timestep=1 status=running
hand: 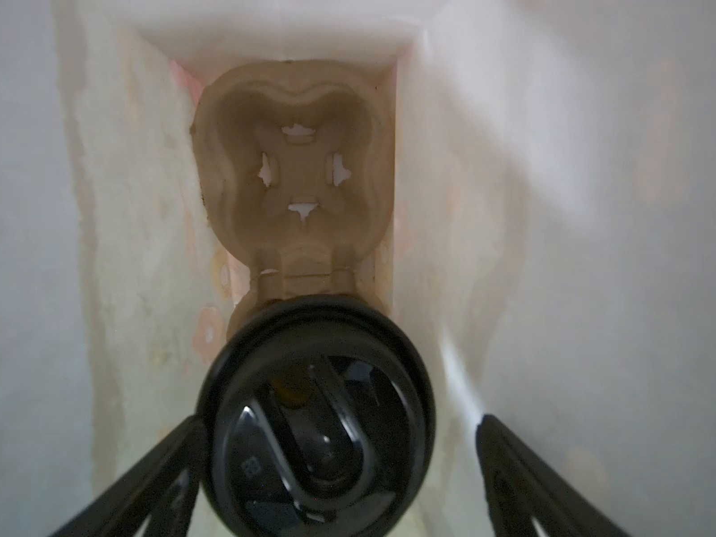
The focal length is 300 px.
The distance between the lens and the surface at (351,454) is 78 mm.
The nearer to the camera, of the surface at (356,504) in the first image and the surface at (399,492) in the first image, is the surface at (356,504) in the first image.
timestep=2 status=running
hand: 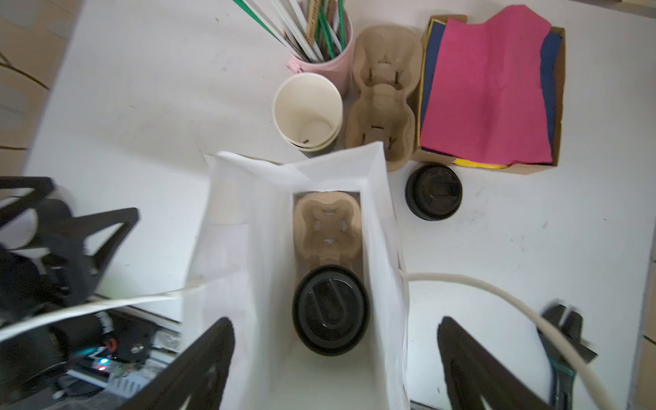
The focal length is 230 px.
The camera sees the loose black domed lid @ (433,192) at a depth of 366 mm.
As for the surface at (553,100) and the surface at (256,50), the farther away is the surface at (256,50).
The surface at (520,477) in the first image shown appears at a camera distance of 76 mm.
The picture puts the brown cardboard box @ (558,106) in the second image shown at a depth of 343 mm.
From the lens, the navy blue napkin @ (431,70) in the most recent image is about 362 mm away.
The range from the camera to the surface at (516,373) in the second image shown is 363 mm.
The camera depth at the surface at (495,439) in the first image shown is 89 mm.
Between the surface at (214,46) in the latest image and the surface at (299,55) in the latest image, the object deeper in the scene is the surface at (214,46) in the latest image.
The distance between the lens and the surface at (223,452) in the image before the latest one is 84 mm.
